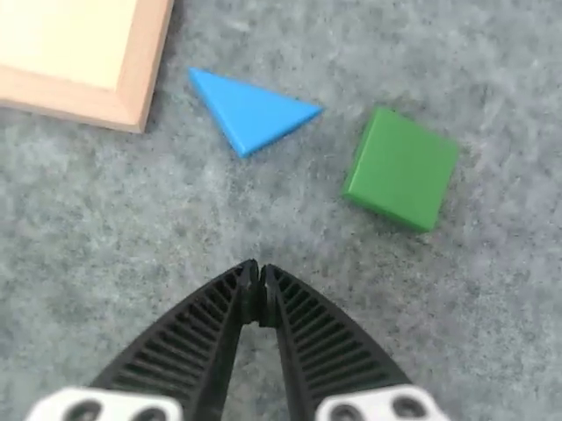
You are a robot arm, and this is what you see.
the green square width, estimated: 0.036 metres
